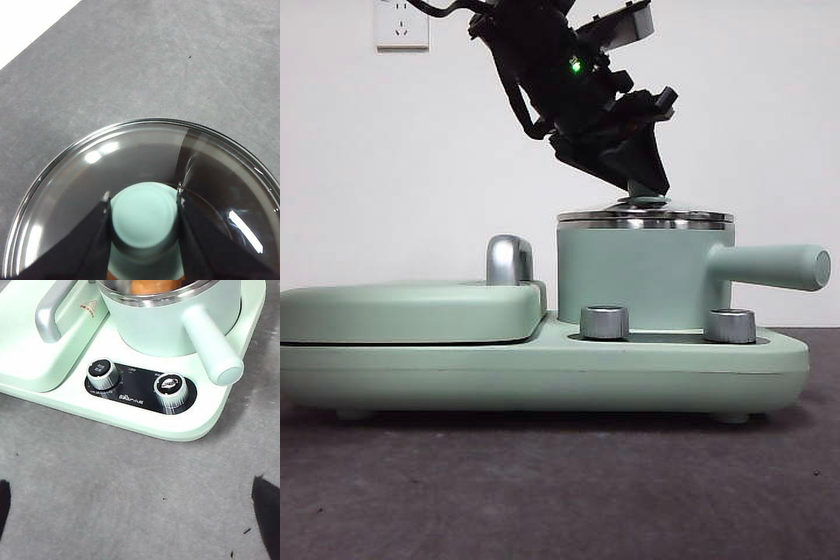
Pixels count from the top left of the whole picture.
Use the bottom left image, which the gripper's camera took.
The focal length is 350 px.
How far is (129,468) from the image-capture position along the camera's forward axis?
39.9 cm

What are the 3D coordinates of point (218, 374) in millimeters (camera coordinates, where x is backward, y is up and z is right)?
(-303, 40, 67)

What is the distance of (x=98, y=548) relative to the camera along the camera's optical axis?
0.361 meters

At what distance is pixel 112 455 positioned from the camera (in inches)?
16.30

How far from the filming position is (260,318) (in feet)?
1.546

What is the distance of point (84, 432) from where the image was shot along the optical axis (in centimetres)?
44.0

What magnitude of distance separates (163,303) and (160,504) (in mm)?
202

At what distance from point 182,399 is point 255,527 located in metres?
0.139

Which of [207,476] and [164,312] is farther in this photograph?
[207,476]

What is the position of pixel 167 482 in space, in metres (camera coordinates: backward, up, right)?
(-0.381, -0.067, 0.029)

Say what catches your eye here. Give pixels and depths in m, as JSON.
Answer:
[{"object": "bare desk", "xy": [133, 484], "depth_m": 0.388}]

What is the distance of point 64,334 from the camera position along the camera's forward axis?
1.358 feet

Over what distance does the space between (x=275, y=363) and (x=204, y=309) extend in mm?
140

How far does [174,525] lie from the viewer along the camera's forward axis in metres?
0.355

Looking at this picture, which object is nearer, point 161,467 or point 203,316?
point 203,316

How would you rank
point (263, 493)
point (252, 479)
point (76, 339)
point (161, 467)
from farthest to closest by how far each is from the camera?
point (76, 339)
point (161, 467)
point (252, 479)
point (263, 493)

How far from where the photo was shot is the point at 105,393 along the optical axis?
1.290ft

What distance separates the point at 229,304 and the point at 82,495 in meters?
0.261
